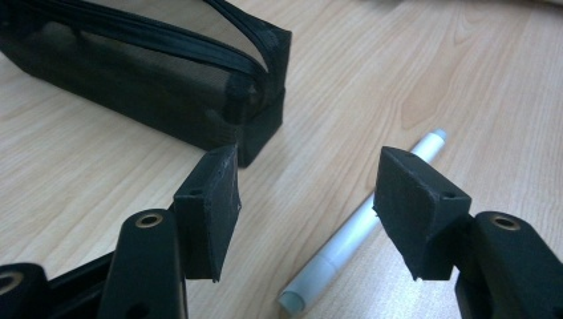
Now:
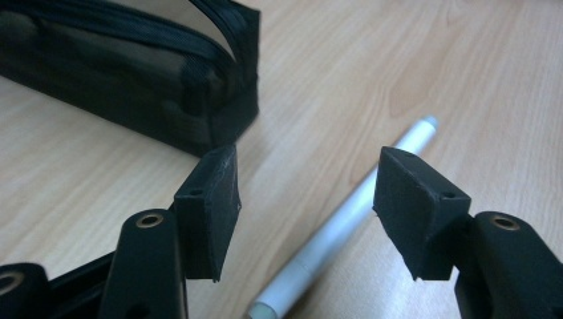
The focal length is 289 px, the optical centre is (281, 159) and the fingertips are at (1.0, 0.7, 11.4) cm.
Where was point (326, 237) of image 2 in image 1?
[346, 236]
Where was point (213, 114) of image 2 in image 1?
[248, 123]
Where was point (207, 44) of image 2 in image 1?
[248, 62]
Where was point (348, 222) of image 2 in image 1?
[366, 223]
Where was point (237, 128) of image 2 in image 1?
[265, 135]
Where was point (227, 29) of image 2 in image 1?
[263, 48]
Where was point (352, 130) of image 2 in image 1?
[367, 140]
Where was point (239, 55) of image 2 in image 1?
[273, 70]
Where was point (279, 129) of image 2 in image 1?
[301, 137]
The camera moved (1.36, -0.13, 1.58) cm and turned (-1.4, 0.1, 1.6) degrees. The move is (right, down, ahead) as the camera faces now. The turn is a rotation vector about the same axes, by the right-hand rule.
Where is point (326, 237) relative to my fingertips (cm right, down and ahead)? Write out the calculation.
Match in image 1: (346, 236)
Lens distortion: small
Without the rotation = (346, 236) rotated by (1.4, -0.1, -1.6) degrees = (347, 227)
Parallax in x = 347 - 326 = 21 px
Pixels from centre = 347 - 281 = 66 px
Depth = (focal length * move right - pixels from centre * move ahead) / parallax = (289 * 1.36 - 66 * 1.58) / 21 = (393.04 - 104.28) / 21 = 288.76 / 21 = 13.8 cm
Right of the camera = (x - centre x) * depth / focal length = (326 - 281) * 13.8 / 289 = 2.1 cm
Down from the camera = (y - centre y) * depth / focal length = (237 - 159) * 13.8 / 289 = 3.7 cm
Offset = (right, down, depth) - fingertips = (2.1, 3.7, 13.8) - (1.0, 0.7, 11.4) = (1.1, 3.0, 2.4) cm
Is that point where the fingertips would close? no
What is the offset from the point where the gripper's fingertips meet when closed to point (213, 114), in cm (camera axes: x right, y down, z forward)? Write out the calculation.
Match in image 1: (248, 123)
Lens distortion: small
Without the rotation = (248, 123) rotated by (1.4, -0.1, -1.6) degrees = (246, 117)
Parallax in x = 246 - 213 = 33 px
Pixels from centre = 246 - 281 = -35 px
Depth = (focal length * move right - pixels from centre * move ahead) / parallax = (289 * 1.36 - (-35) * 1.58) / 33 = (393.04 - (-55.3)) / 33 = 448.34 / 33 = 13.6 cm
Right of the camera = (x - centre x) * depth / focal length = (213 - 281) * 13.6 / 289 = -3.2 cm
Down from the camera = (y - centre y) * depth / focal length = (114 - 159) * 13.6 / 289 = -2.1 cm
Offset = (right, down, depth) - fingertips = (-3.2, -2.1, 13.6) - (1.0, 0.7, 11.4) = (-4.2, -2.8, 2.2) cm
Is that point where the fingertips would close? no
